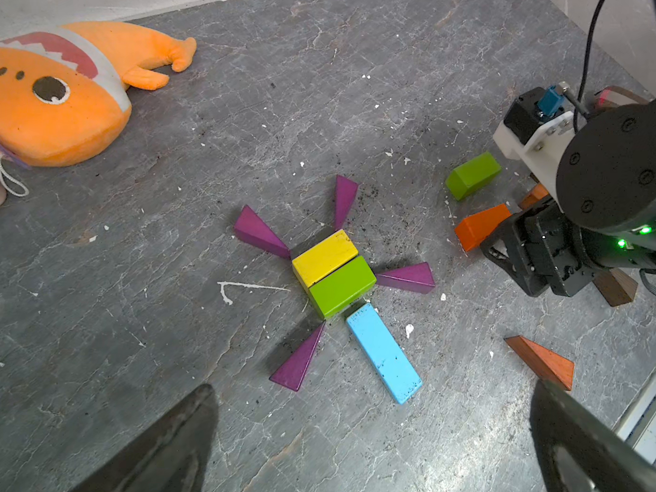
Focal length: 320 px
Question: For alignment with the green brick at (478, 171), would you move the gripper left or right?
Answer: right

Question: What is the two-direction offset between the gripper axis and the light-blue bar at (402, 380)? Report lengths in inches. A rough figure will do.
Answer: right by 1in / down by 6in

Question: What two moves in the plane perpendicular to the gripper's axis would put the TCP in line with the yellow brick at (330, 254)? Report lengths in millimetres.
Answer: left by 43mm / down by 75mm

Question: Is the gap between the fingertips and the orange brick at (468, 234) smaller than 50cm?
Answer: yes

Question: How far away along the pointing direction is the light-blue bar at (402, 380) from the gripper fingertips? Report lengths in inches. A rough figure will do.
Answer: 5in

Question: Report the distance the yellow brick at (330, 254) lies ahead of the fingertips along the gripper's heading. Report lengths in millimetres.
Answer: 203mm

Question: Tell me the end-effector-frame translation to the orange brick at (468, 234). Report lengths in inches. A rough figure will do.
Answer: right by 4in / down by 3in / forward by 10in

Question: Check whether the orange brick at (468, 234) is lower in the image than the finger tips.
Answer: no

